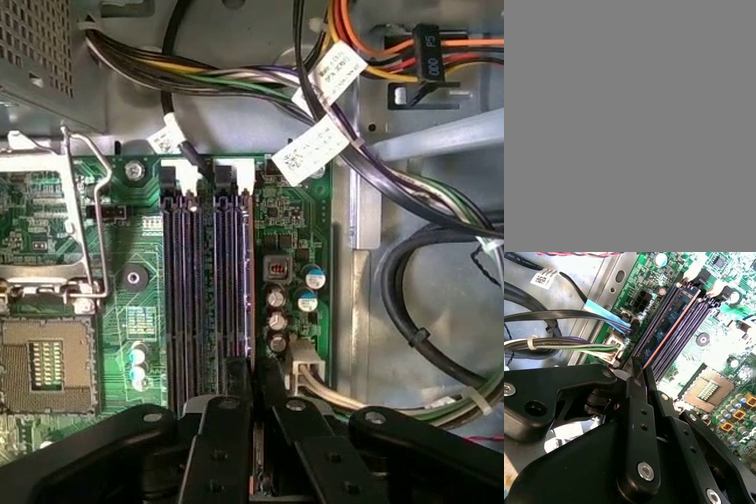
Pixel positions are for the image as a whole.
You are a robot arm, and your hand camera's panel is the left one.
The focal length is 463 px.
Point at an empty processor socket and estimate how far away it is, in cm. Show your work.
Position in the image: (45, 365)
Endpoints: (46, 319), (48, 411)
Size in the image = sqrt((48 - 46)^2 + (411 - 319)^2) = 92 px
Physical size: about 4.0 cm
Distance = focal length * physical size / size in the image = 463 * 4.0 / 92 = 20.1 cm
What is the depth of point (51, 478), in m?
0.079
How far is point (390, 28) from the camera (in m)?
0.174
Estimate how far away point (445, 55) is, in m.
0.166
